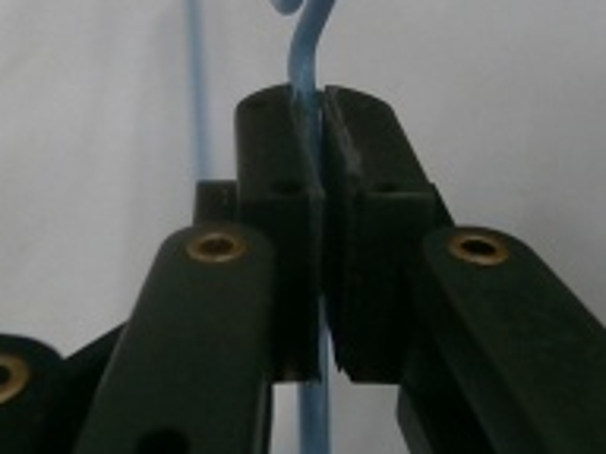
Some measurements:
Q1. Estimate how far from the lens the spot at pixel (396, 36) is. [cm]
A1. 35.3 cm or so.

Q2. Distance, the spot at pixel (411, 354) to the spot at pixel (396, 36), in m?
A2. 0.289 m or so.

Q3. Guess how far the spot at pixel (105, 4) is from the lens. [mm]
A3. The camera is 303 mm from the spot at pixel (105, 4).

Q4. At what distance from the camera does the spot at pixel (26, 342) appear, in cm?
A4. About 6.8 cm.

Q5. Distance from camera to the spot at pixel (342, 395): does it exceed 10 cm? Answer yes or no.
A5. Yes

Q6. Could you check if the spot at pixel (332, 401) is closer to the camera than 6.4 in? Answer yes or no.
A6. No

